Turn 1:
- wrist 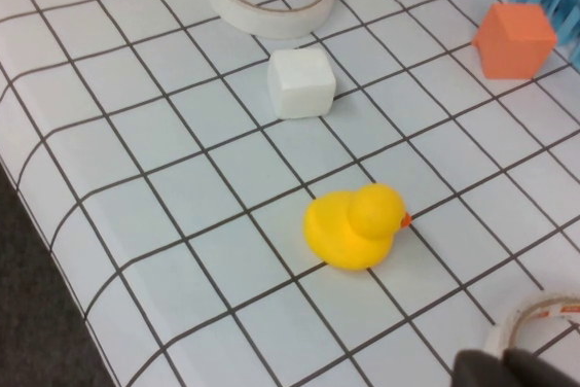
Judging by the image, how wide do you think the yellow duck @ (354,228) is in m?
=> 0.055 m.
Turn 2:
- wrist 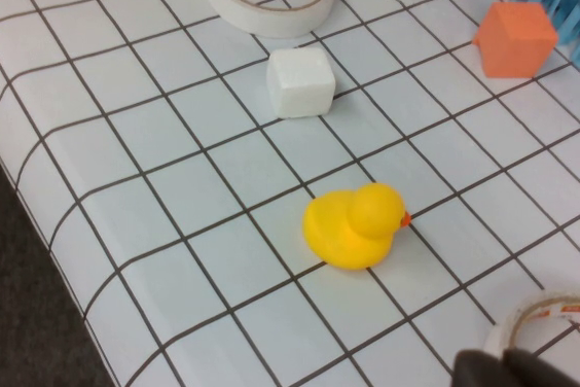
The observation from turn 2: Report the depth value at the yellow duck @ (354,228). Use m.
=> 0.327 m.
